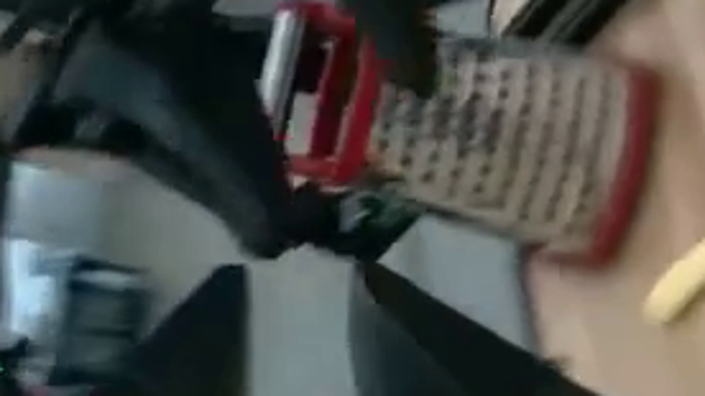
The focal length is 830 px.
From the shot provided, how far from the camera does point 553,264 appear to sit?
2.142 ft

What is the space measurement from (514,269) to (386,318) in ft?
2.038

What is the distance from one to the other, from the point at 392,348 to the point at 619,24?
0.599m

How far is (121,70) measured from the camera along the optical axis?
0.733ft

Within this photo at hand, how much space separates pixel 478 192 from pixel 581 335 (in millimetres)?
131

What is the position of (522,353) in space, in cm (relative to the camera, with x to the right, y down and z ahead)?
(1.5, 1.4, 8.1)

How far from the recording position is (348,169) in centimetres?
53.4

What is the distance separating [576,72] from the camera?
575mm

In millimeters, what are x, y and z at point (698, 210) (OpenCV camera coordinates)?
(202, 6, 530)

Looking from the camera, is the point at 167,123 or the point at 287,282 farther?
the point at 287,282

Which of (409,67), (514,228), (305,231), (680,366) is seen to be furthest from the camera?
(305,231)

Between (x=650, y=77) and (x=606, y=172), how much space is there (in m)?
0.073

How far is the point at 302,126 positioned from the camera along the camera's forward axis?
0.550 metres

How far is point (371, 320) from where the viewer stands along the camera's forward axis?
0.102 m

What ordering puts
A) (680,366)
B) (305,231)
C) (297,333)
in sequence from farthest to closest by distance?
1. (297,333)
2. (305,231)
3. (680,366)

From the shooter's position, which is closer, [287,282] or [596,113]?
[596,113]

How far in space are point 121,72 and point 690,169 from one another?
0.418 meters

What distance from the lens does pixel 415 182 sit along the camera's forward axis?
1.806ft

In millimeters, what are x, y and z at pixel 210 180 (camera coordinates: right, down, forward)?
(-37, -5, 212)

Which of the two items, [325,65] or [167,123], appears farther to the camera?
[325,65]

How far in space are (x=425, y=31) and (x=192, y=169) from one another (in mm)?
72

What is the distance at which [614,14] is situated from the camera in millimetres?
653

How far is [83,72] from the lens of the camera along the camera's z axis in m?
0.226
